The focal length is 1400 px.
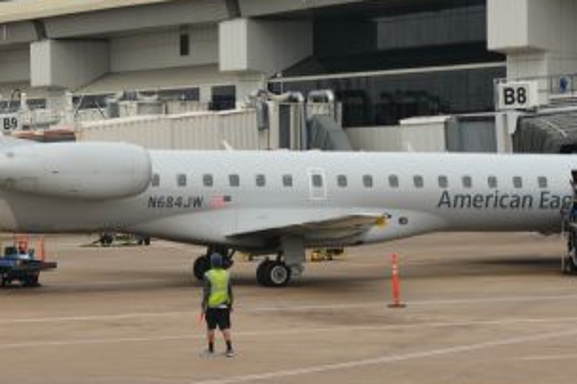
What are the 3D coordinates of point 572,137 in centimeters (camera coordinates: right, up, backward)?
(910, 174, -4575)

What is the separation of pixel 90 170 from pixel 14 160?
5.27 feet

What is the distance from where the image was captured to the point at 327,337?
22769 mm

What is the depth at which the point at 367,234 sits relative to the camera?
31.1 meters

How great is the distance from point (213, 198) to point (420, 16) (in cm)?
4230

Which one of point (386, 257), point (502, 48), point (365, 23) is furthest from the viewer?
point (365, 23)

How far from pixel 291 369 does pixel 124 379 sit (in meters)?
2.39

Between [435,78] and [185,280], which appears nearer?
[185,280]

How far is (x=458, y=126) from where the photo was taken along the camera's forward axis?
5449 centimetres

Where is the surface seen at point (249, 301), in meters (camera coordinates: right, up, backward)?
(-0.78, -2.19, -28.14)

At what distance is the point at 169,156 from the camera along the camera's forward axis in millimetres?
30995

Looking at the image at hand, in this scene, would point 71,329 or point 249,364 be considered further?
point 71,329

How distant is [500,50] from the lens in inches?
2391

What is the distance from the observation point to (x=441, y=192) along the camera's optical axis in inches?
1330

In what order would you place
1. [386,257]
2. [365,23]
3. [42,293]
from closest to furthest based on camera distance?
[42,293], [386,257], [365,23]

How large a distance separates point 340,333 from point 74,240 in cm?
2922

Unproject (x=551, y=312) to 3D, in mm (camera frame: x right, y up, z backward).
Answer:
(4891, -2246, -26575)

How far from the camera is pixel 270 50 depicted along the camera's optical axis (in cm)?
7481

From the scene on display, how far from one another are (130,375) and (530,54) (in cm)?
4463

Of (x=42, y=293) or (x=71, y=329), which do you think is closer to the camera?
(x=71, y=329)

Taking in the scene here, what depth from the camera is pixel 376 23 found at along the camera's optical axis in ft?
242

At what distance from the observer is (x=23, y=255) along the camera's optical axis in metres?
32.4

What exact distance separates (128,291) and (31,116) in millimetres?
43227
